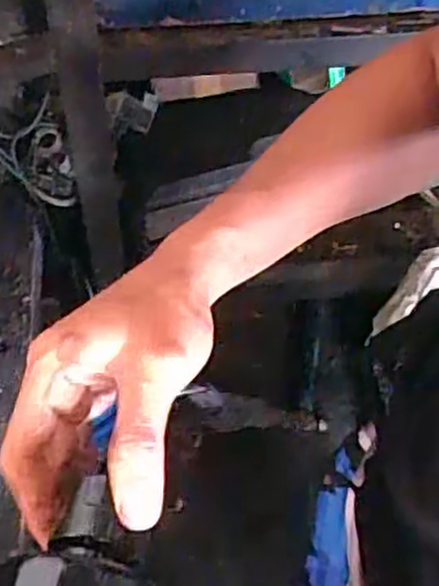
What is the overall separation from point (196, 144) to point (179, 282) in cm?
99.2

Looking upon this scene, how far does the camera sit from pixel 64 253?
46.19 inches

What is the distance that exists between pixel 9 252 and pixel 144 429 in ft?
2.623

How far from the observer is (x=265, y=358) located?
5.143 ft

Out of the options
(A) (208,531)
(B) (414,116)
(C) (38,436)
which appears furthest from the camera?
(A) (208,531)

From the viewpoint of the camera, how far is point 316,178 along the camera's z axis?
442mm

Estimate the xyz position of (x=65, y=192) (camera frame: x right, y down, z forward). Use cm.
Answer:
(-22.7, -15.0, 109.9)

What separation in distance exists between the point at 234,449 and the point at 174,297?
1.231 m

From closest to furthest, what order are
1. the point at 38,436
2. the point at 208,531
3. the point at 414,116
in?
the point at 38,436
the point at 414,116
the point at 208,531

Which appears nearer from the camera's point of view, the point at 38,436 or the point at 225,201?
the point at 38,436

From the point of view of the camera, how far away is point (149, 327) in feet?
1.181

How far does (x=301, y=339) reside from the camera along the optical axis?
1.563 m

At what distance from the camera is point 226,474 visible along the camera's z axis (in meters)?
1.549

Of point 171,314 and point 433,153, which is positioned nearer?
point 171,314

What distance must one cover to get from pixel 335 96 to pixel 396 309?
824mm

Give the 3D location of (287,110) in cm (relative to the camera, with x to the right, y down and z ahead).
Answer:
(12.4, -33.3, 132.7)

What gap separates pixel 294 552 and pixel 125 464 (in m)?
1.246

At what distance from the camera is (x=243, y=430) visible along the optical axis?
1576 mm

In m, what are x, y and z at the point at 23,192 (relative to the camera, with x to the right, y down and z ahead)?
(-0.287, -0.148, 1.089)

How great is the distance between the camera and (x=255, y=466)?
1567 millimetres

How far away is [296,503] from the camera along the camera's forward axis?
1561 millimetres

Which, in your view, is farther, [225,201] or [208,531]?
[208,531]

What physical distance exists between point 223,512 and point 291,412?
0.759 ft
